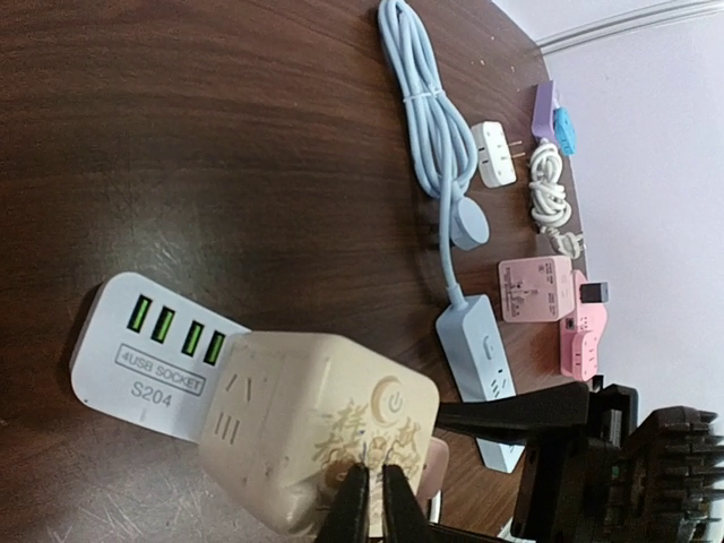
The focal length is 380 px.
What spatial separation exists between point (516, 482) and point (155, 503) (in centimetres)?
38.2

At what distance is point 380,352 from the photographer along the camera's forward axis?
23.5 centimetres

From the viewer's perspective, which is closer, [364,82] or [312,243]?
[312,243]

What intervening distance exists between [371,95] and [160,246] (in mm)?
178

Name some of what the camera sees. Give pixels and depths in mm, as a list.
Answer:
- white USB socket strip (136, 350): 110 mm

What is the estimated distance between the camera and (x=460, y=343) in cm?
26.3

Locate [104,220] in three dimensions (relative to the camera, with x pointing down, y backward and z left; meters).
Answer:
(-0.026, -0.128, 0.109)

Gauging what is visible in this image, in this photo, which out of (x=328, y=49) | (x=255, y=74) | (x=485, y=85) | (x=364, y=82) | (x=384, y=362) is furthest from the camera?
(x=485, y=85)

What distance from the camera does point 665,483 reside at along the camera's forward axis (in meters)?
0.063

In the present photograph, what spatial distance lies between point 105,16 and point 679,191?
2.627ft

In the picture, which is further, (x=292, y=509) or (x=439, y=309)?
(x=439, y=309)

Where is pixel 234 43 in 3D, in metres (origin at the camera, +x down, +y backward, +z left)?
(-0.132, -0.172, 0.075)

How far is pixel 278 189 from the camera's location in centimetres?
19.1

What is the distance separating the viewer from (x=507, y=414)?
5.64 inches

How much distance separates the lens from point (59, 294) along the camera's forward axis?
4.47 inches

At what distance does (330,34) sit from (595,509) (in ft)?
0.995

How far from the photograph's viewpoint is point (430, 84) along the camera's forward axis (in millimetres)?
258

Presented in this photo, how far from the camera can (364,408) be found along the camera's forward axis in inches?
3.87
